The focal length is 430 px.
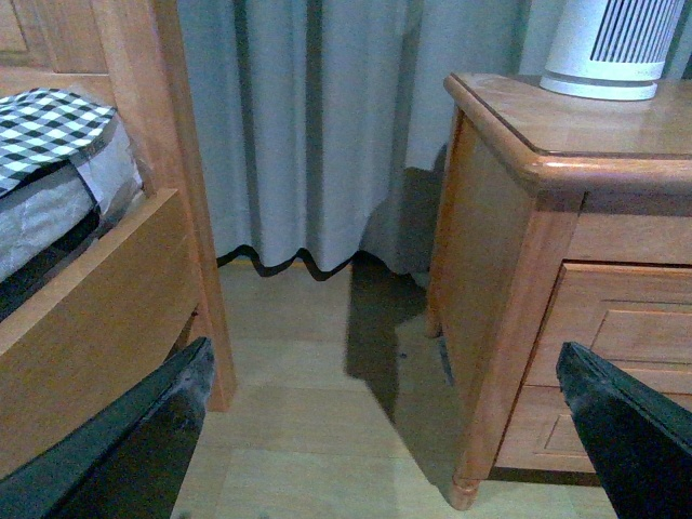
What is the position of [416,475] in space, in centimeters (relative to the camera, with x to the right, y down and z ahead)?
(10.1, 29.7, 60.9)

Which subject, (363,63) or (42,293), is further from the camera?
(363,63)

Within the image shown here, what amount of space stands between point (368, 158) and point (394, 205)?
0.114 m

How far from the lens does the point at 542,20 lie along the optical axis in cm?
68.2

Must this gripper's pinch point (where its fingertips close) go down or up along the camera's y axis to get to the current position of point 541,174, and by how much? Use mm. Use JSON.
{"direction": "up", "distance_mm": 87}

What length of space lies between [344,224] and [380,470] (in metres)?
0.529

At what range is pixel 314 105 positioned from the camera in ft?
2.714

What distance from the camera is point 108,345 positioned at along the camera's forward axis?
0.356 m

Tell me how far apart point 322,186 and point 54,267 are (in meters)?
0.615

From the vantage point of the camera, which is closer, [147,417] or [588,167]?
[147,417]

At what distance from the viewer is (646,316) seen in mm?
380

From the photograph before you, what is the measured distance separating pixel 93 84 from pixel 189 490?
514 millimetres

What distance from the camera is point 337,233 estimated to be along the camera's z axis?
0.975 metres

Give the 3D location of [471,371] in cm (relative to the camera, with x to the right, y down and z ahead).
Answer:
(14.2, 11.9, 48.5)

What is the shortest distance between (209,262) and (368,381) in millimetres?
354

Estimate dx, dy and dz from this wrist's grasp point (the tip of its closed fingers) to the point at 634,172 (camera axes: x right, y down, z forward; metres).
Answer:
(0.193, -0.087, 0.197)

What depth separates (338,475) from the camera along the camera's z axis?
60.8 centimetres

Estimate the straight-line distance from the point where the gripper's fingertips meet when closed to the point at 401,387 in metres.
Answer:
0.677

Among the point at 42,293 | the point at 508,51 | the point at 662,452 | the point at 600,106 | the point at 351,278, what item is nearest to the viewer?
the point at 662,452

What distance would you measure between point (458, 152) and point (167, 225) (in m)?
0.411

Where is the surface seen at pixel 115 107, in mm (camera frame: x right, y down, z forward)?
(-230, -158, 427)

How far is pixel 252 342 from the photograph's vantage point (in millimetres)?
833

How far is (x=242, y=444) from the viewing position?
0.644 m

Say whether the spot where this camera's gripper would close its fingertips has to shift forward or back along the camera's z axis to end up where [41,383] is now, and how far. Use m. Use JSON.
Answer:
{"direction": "forward", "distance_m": 0.180}

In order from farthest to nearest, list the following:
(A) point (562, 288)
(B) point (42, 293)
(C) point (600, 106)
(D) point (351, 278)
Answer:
(D) point (351, 278) > (C) point (600, 106) > (A) point (562, 288) > (B) point (42, 293)

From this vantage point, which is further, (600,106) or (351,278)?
(351,278)

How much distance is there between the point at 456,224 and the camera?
610mm
